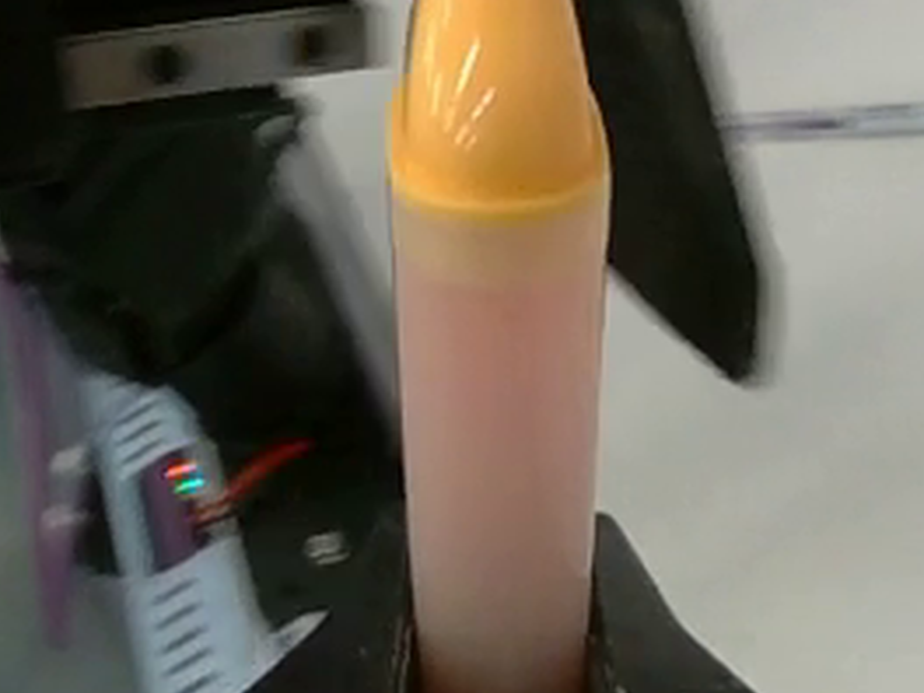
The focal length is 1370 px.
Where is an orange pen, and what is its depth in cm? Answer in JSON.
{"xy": [498, 124], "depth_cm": 7.8}
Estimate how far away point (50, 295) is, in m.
0.424
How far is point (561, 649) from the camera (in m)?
0.105
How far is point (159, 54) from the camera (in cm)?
17.8
